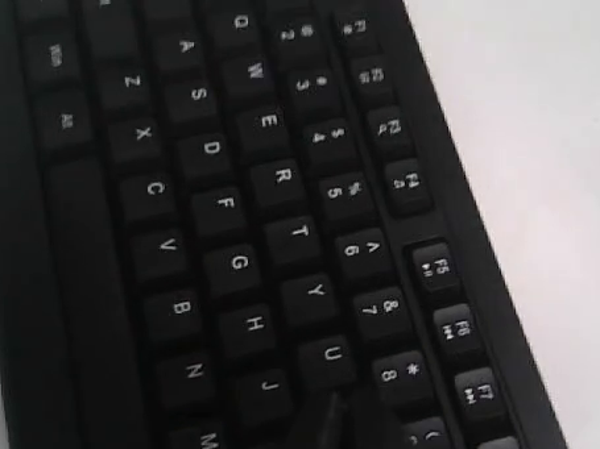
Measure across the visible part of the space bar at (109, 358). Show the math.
Real size ≈ 1.7 cm
Endpoints: (72, 364), (135, 354)
Apparent size = √((135 − 72)² + (364 − 354)²) = 64 px
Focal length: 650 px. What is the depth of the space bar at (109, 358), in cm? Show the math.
Distance from the camera = focal length × real size ÷ apparent size = 650 × 1.7 ÷ 64 = 17.3 cm
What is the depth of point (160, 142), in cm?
19.5
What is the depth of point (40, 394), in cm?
17.6
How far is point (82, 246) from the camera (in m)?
0.186
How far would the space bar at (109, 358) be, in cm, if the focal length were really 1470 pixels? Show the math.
Distance from the camera = focal length × real size ÷ apparent size = 1470 × 1.7 ÷ 64 = 39.0 cm
